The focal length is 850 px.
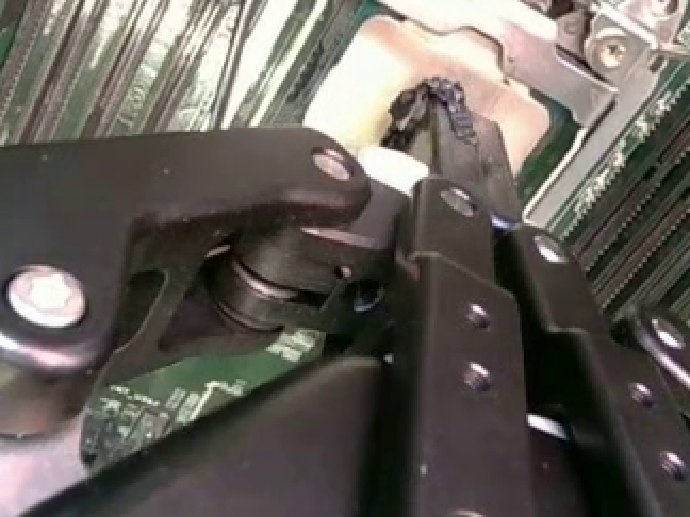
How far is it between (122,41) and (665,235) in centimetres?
12.2

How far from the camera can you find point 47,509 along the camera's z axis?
0.063 metres

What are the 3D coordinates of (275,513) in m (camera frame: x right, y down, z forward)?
(-0.006, 0.021, 0.070)

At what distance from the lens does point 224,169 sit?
104 millimetres

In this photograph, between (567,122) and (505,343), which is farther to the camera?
(567,122)

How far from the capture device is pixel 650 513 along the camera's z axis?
79 millimetres

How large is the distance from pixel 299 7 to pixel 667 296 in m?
0.108

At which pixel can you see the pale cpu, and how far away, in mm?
(356,86), 161 mm

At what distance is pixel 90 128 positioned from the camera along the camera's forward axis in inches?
6.76

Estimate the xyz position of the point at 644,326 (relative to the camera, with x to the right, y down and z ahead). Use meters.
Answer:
(0.044, 0.010, 0.122)

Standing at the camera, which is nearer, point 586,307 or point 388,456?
point 388,456

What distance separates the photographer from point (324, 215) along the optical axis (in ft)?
0.366

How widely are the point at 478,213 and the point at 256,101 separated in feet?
0.206

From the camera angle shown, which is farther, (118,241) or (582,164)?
(582,164)

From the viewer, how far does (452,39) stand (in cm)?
15.7

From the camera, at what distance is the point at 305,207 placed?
0.356 feet

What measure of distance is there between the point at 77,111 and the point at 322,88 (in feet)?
0.163

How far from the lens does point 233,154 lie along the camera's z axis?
108 millimetres
